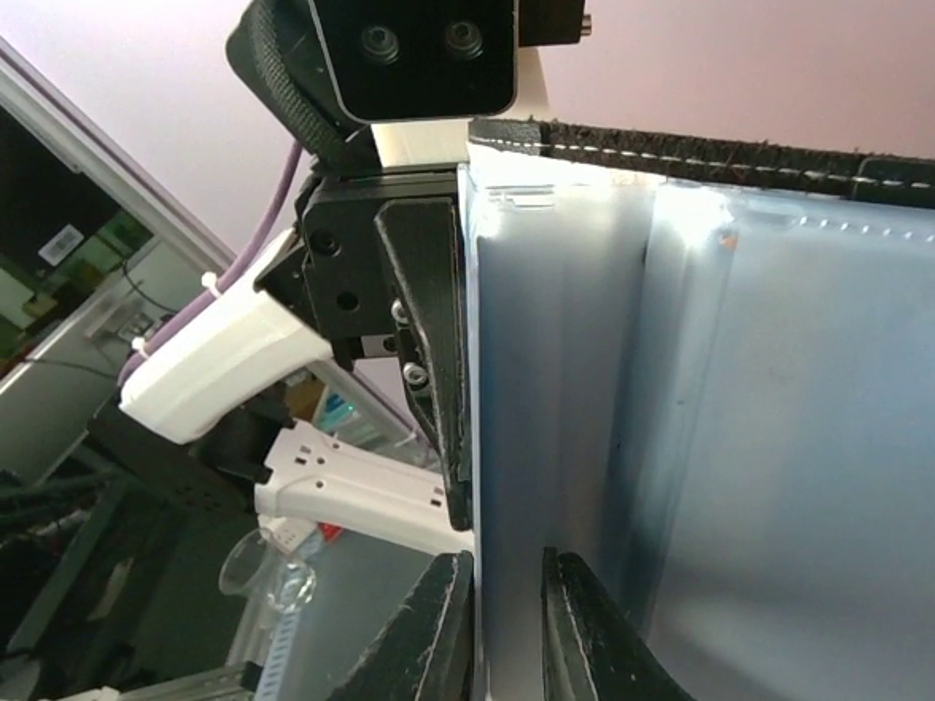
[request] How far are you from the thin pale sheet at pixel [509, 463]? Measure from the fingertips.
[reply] Approx. 2.1 cm.
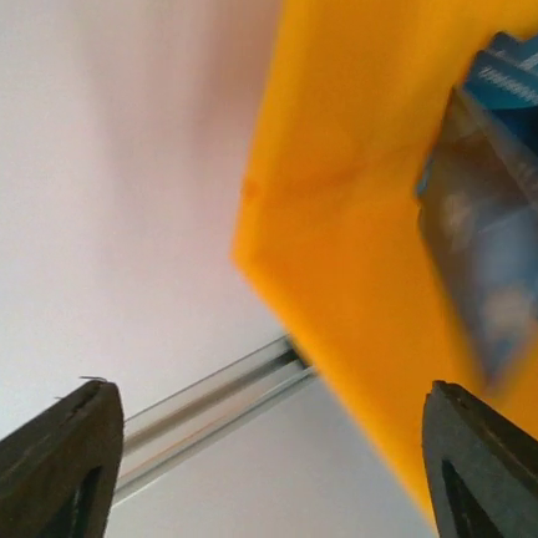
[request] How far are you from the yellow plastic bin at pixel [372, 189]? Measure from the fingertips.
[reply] Approx. 9.7 cm.
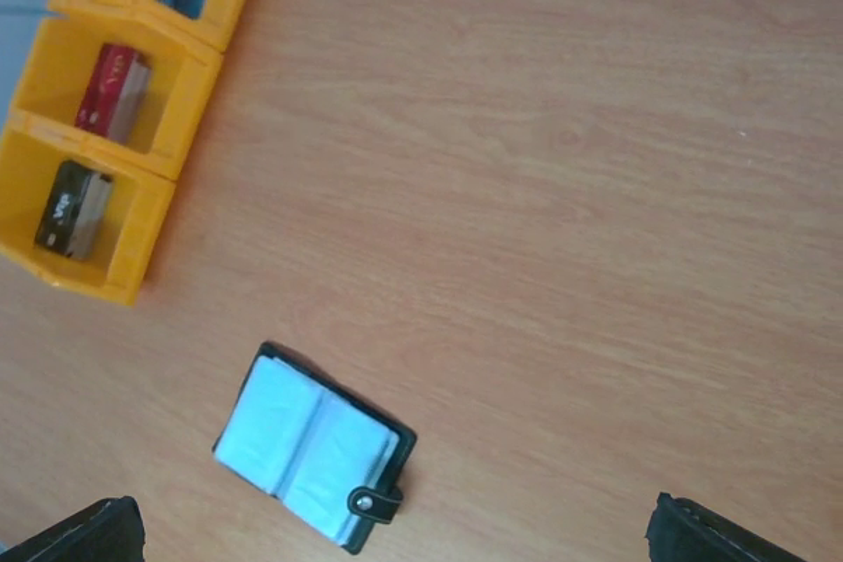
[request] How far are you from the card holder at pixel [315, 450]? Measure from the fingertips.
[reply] Approx. 33.6 cm.
